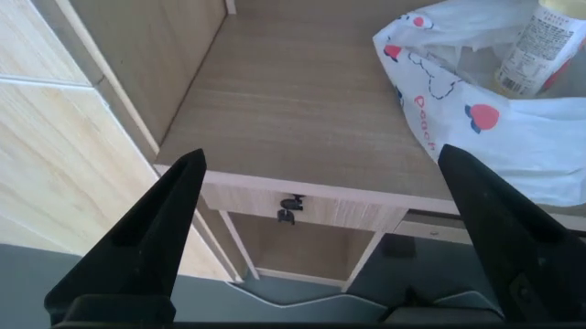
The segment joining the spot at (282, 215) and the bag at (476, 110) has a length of 26.3 centimeters.
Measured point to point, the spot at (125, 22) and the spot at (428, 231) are 46.5 centimeters apart.
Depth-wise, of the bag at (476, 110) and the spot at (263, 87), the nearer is the bag at (476, 110).
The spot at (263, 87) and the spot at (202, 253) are 42.8 centimeters apart.
